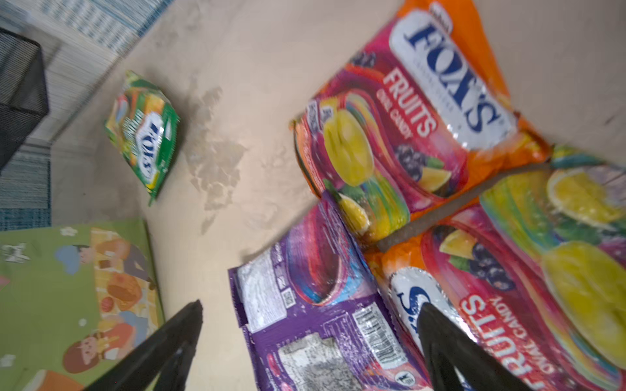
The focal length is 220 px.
(1) Out of pixel 252,126 and pixel 456,290, which is closer in?
Solution: pixel 456,290
(2) If I drew a straight line from pixel 146,156 to pixel 410,124, how long would it be (cm)?
Solution: 33.6 centimeters
(3) Compute the depth of pixel 146,156 in camera coordinates. Give it in cm.
Solution: 30.7 centimeters
(4) At what distance from the camera does pixel 409,240 appear (cm)?
Solution: 14.8 centimeters
(5) What's the camera's distance to pixel 385,99 (cm)?
Solution: 14.3 centimeters
(6) Pixel 546,230 is how far from the camera (cm)?
Solution: 11.0 centimeters
